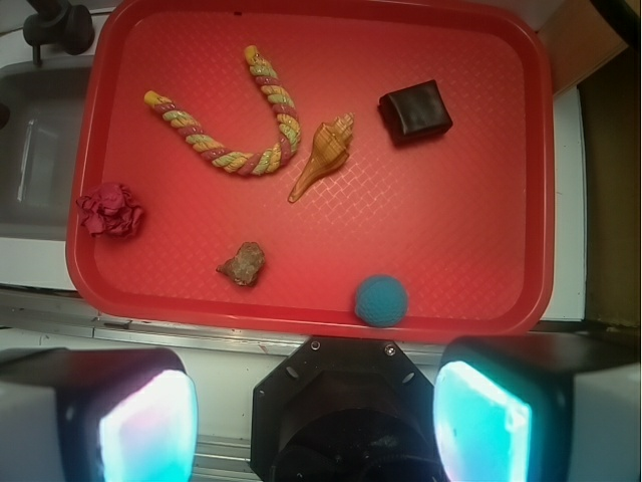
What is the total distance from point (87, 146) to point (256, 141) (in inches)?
5.82

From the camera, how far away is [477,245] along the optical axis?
0.281m

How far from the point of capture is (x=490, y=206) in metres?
0.283

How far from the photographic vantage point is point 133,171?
0.290m

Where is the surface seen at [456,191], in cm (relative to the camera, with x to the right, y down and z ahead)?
(13.2, -4.7, 28.5)

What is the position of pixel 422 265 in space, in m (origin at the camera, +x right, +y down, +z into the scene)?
(0.100, 0.017, 0.281)

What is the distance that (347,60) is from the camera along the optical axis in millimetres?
295

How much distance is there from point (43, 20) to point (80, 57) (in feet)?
0.153

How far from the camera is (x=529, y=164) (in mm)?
283

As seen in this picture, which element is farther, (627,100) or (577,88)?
(577,88)

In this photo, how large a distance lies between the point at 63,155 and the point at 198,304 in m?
0.195

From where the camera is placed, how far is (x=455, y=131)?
0.288 metres

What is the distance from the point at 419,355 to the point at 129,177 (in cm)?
29.7

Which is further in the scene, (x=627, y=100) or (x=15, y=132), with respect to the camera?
(x=15, y=132)

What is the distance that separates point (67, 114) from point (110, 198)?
0.419ft

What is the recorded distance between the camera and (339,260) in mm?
282

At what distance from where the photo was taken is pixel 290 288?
0.920ft

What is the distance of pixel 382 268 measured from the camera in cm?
28.1

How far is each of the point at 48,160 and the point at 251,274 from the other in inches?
9.12

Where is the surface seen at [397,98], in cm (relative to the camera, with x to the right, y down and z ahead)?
(7.7, -12.2, 27.0)
